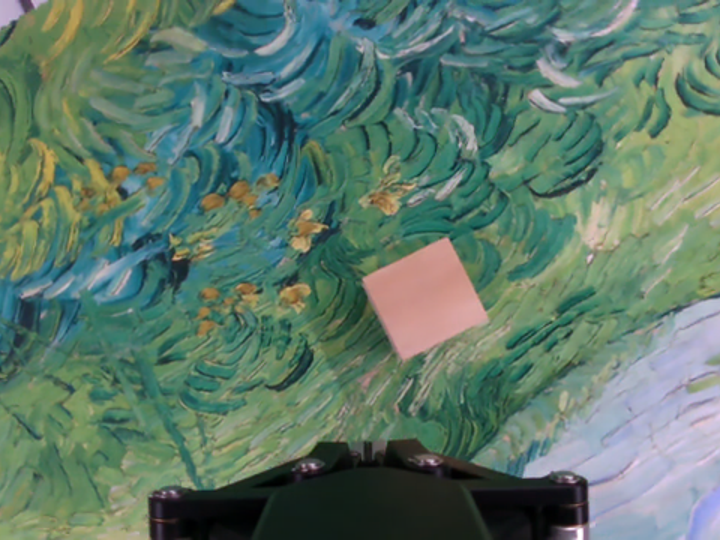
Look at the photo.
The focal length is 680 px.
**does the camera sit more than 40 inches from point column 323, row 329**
no

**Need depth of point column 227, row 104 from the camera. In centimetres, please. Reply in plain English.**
Measured from the camera, point column 227, row 104 is 49.6 centimetres away.

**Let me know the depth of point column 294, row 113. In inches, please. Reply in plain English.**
Point column 294, row 113 has a depth from the camera of 19.5 inches.

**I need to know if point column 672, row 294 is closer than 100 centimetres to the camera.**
yes

